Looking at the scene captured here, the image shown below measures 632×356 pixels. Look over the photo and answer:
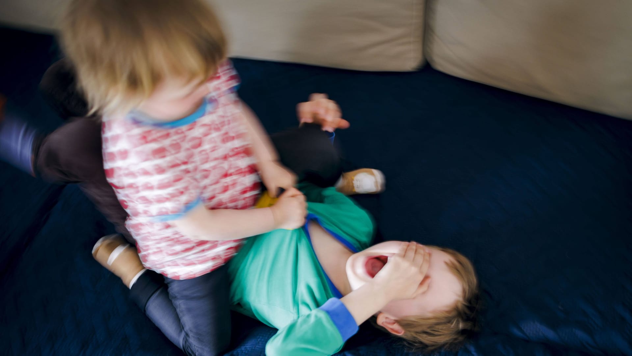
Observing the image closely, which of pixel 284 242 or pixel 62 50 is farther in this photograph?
pixel 284 242

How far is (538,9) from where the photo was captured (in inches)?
43.2

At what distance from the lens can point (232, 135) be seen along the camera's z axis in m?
0.85

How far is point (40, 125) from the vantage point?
1.30 m

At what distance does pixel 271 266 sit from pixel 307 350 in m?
0.20

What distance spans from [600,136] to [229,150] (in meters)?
1.02

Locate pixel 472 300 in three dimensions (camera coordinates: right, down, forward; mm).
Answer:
(319, 249, 840)

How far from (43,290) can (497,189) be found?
3.74 feet

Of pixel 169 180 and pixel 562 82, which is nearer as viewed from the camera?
pixel 169 180

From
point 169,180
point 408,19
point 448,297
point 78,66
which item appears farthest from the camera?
point 408,19

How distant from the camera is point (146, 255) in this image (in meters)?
0.86

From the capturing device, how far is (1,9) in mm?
1660

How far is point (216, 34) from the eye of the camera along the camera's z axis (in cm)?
61

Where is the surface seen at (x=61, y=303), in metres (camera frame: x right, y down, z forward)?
(-0.58, 0.29, 0.94)

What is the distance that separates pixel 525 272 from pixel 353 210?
41cm

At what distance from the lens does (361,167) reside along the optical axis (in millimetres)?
1175

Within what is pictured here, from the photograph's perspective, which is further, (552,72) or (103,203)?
(552,72)

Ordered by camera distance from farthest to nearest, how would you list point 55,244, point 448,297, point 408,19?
1. point 408,19
2. point 55,244
3. point 448,297

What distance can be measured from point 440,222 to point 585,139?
502mm

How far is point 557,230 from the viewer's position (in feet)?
3.25

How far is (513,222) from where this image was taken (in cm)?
102

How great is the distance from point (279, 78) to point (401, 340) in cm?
93

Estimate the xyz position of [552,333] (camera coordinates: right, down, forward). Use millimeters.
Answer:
(494, 324, 859)
